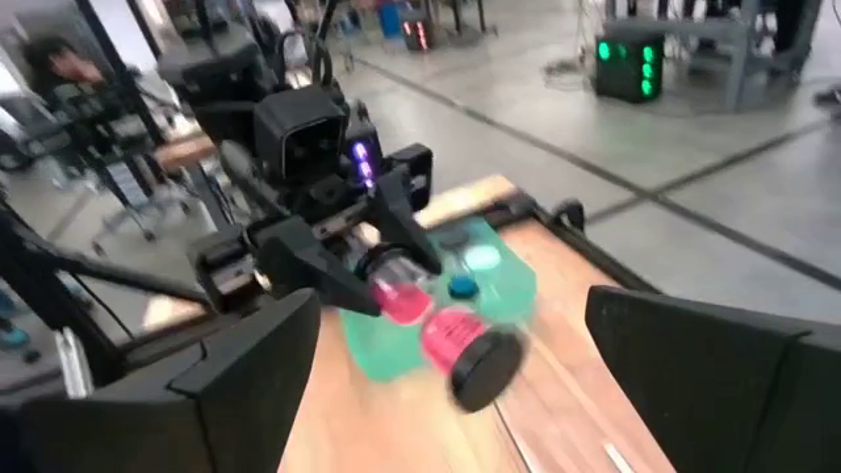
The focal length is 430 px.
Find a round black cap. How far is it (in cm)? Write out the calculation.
Location: (489, 361)
Opposite edges: (454, 399), (517, 336)
Apparent size = √((517 − 454)² + (399 − 336)²) = 89 px
True size ≈ 4.3 cm
Distance from the camera = focal length × true size / apparent size = 430 × 4.3 / 89 = 20.8 cm
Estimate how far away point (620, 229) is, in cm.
205.5
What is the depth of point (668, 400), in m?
0.080
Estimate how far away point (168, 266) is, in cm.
269.4
